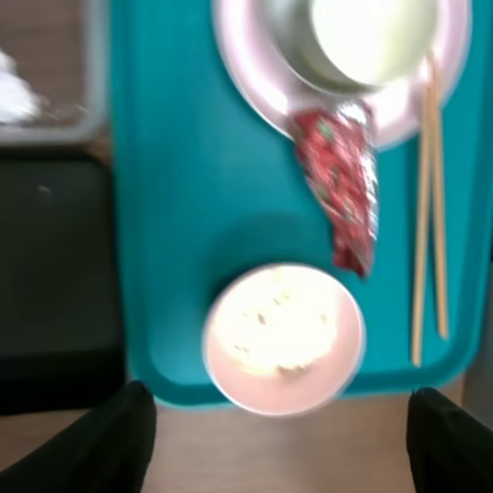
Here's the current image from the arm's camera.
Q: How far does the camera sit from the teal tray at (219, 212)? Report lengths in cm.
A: 34.7 cm
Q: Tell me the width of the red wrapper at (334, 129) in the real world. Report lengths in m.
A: 0.047 m
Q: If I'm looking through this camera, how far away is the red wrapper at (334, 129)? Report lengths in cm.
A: 30.7 cm
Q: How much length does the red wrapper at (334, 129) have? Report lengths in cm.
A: 12.5 cm
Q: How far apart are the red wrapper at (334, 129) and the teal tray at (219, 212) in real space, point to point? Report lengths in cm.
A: 10.9 cm
